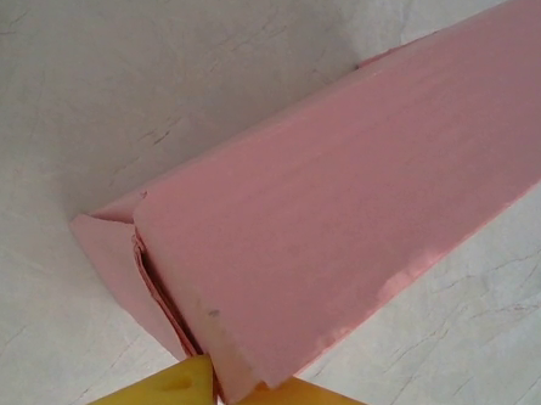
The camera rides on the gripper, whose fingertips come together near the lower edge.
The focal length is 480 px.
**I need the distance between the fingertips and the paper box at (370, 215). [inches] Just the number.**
1.7

